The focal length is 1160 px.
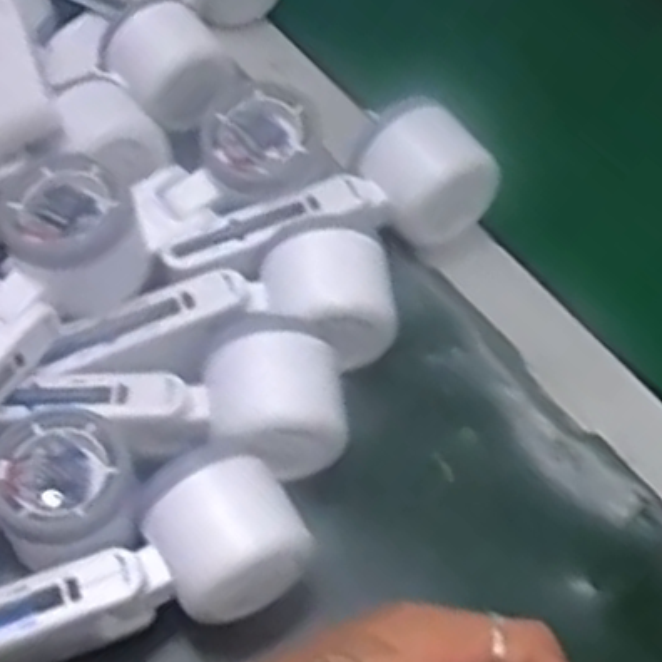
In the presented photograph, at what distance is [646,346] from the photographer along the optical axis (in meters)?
1.314

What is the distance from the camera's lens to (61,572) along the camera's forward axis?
1.425 feet

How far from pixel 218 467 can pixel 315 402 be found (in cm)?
5.3

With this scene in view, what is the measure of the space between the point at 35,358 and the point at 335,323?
0.132m

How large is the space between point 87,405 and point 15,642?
10.2cm

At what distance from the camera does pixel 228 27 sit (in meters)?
0.669

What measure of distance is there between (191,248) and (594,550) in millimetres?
223

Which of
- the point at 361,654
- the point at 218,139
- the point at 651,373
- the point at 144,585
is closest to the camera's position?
the point at 361,654

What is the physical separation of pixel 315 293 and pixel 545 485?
5.21 inches

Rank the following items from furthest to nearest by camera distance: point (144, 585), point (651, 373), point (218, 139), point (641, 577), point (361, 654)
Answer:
point (651, 373), point (218, 139), point (641, 577), point (144, 585), point (361, 654)

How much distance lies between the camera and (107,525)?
44.4 centimetres

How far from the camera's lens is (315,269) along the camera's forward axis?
1.695ft

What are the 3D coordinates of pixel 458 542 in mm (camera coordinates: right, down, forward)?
(57, 95, 525)

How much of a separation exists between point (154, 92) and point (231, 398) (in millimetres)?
201

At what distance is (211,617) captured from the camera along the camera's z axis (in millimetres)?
450

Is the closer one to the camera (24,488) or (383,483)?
(24,488)

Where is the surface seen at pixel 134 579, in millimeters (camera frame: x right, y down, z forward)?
(-75, 95, 435)

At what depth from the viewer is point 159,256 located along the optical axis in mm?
525

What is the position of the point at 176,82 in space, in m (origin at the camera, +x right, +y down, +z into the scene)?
(-0.080, -0.128, 0.600)

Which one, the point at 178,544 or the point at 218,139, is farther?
the point at 218,139

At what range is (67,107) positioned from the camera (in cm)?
55.2

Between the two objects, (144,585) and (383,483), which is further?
(383,483)

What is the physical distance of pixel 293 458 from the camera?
495mm
